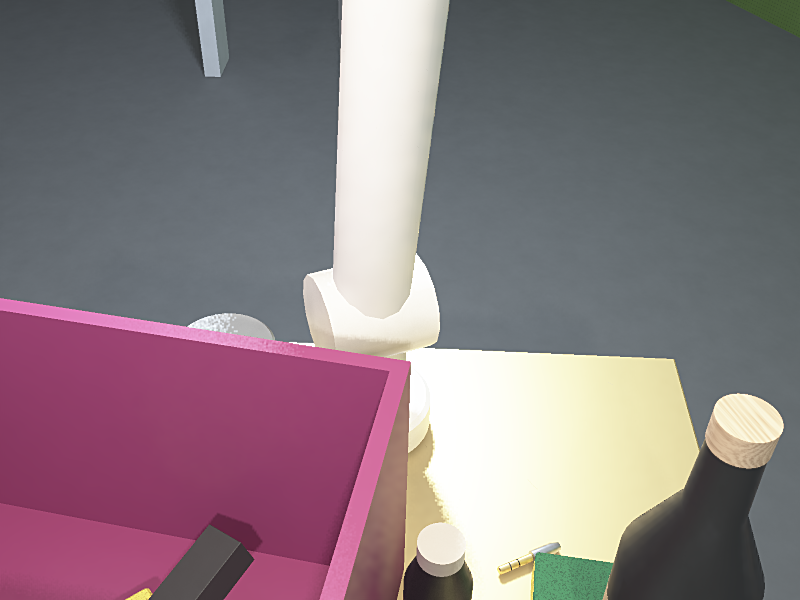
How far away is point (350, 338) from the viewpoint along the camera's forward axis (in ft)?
2.200

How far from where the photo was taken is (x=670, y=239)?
220.4 cm

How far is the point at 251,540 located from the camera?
677 mm

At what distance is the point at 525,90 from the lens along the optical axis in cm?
282.1

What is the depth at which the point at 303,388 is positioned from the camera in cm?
55.8

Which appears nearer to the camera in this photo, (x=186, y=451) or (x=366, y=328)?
(x=186, y=451)

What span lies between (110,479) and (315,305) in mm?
202

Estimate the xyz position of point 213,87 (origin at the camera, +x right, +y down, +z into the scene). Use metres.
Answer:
(-0.590, -0.672, 2.800)

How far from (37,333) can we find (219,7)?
2434 mm

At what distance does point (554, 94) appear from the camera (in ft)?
9.195

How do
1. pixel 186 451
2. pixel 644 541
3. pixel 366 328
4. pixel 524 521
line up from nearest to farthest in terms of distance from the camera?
pixel 644 541 → pixel 186 451 → pixel 366 328 → pixel 524 521

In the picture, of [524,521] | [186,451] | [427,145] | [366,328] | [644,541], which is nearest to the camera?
[644,541]

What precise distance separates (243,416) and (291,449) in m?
0.040

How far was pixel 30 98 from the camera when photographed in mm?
2722

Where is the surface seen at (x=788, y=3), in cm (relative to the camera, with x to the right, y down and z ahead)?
(139.8, -106.7, 318.5)

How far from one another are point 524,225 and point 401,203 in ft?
5.520

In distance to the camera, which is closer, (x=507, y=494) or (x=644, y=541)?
(x=644, y=541)

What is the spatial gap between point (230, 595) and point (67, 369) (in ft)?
0.682

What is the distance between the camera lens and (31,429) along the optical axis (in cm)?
64.4

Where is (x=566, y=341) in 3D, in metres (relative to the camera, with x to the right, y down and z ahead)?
(0.359, 0.089, 1.906)

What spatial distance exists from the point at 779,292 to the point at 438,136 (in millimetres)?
1041

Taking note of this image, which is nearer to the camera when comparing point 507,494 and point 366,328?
point 366,328

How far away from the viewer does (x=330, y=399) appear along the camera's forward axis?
0.559m
